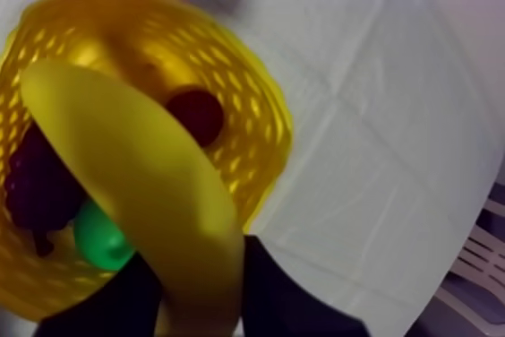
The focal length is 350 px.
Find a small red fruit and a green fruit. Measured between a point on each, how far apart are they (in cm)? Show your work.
Small red fruit: at (195, 113), depth ≈ 25.5 cm
Green fruit: at (102, 238), depth ≈ 23.6 cm
Difference in the image plane ≈ 11.2 cm
Depth difference = 25.5 − 23.6 = 1.9 cm
Total distance = √(difference in the image plane² + depth difference²) = √(11.2² + 1.9²) = 11.4 cm
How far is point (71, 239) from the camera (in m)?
0.262
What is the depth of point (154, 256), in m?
0.096
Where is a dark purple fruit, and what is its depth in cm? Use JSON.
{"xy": [38, 188], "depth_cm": 21.6}
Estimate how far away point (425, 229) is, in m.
0.455
